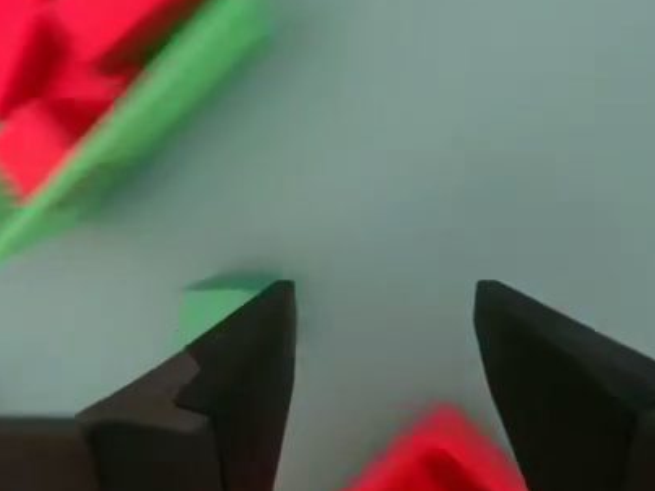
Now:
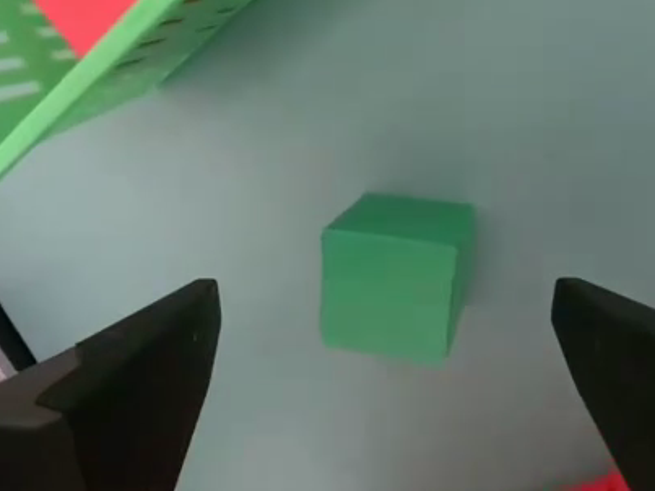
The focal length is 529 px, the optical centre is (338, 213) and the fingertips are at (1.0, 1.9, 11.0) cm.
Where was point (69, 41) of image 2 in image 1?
[19, 198]
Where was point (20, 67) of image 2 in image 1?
out of view
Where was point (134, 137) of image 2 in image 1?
[64, 257]
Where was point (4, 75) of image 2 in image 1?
out of view
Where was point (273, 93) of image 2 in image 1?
[154, 218]
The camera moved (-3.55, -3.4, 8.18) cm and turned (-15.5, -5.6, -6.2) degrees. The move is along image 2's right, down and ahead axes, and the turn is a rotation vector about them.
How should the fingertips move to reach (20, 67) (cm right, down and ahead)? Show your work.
Match in image 1: out of view, so can't triangulate
Depth by eye ≈ 12.5 cm
Right of the camera = (x - centre x) · depth / focal length = (20 - 338) · 12.5 / 529 = -7.5 cm
Down from the camera = (y - centre y) · depth / focal length = (67 - 213) · 12.5 / 529 = -3.4 cm
From the fingertips = (right, down, depth) - fingertips = (-7.5, -3.4, 12.5) - (1.0, 1.9, 11.0) = (-8.5, -5.3, 1.5) cm
Between the fingers? no
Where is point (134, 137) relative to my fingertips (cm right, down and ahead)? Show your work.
Match in image 1: (64, 257)
Lens distortion: small
Corrected for the turn = (64, 257) rotated by (15.5, 5.6, 6.2) degrees = (126, 87)
Shift in y = 87 - 137 = -50 px
Pixels from centre = 87 - 213 = -126 px
Depth = (focal length · move down - pixels from centre · move ahead) / shift = (529 · (-3.4) - (-126) · 8.18) / (-50) = (-1798.6 - (-1030.68)) / (-50) = -767.92 / (-50) = 15.4 cm
Right of the camera = (x - centre x) · depth / focal length = (134 - 338) · 15.4 / 529 = -5.9 cm
Down from the camera = (y - centre y) · depth / focal length = (137 - 213) · 15.4 / 529 = -2.2 cm
From the fingertips = (right, down, depth) - fingertips = (-5.9, -2.2, 15.4) - (1.0, 1.9, 11.0) = (-6.9, -4.1, 4.4) cm
Between the fingers? no
